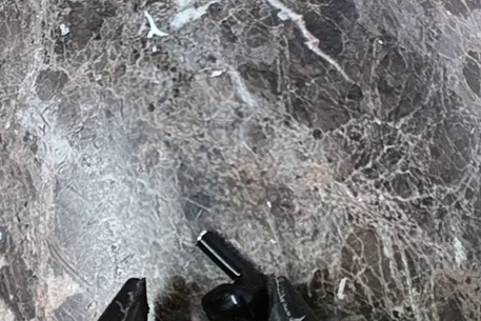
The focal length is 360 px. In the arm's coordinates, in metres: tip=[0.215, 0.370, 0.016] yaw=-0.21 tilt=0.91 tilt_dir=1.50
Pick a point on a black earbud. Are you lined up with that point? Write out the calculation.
Black earbud: at (237, 305)
Going straight down, the gripper lands at: (206, 294)
Offset right in the image: about 0.010 m
Offset up in the image: about -0.003 m
Image right, in the arm's axes = (cos(yaw), sin(yaw)) = (cos(-0.21), sin(-0.21)) = (0.978, -0.208)
Image up, in the arm's axes = (-sin(yaw), cos(yaw)) = (0.208, 0.978)
Move = offset right * image right + offset up * image up = 0.010 * (0.978, -0.208) + (-0.003) * (0.208, 0.978) = (0.009, -0.005) m
Target = tip + move = (0.215, 0.370) + (0.009, -0.005) = (0.224, 0.365) m
Length of the move = sqrt(0.009^2 + (-0.005)^2) = 0.010 m
Lined up (within 0.02 m)? 0.010 < 0.02, so yes
